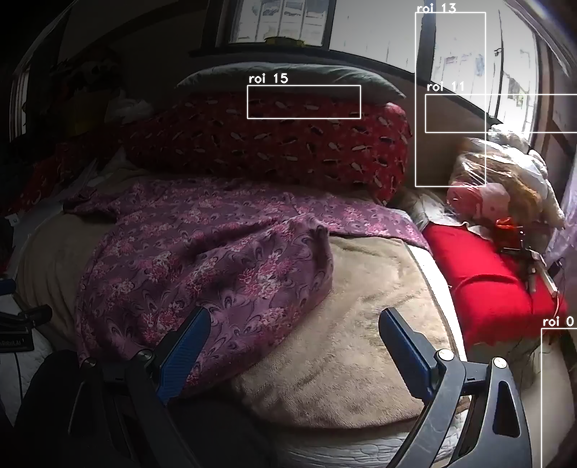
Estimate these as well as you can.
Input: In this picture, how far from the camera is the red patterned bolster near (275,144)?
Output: 23 inches
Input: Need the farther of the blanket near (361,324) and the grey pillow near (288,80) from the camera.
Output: The grey pillow
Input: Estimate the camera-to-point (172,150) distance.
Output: 24 inches
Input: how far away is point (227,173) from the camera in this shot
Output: 25 inches
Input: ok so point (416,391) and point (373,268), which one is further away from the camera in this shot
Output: Point (373,268)
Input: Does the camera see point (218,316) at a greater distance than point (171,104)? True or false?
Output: False
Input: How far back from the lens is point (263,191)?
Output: 21 inches
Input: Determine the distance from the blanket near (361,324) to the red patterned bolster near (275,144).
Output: 21 inches
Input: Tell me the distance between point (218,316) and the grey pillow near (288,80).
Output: 23 inches
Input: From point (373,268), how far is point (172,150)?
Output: 27 inches
